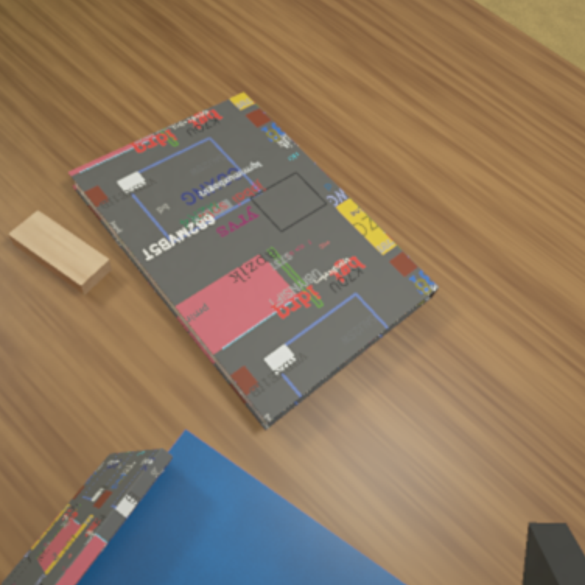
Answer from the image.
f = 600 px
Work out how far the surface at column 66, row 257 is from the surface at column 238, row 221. 9.6 cm
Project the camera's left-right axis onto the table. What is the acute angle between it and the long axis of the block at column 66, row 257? 34°
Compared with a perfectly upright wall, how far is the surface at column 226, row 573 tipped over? 90°
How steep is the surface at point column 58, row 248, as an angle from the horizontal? 0°
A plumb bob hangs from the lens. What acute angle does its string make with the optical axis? 29°
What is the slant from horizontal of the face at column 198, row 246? 0°
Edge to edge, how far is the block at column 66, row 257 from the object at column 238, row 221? 1.1 cm
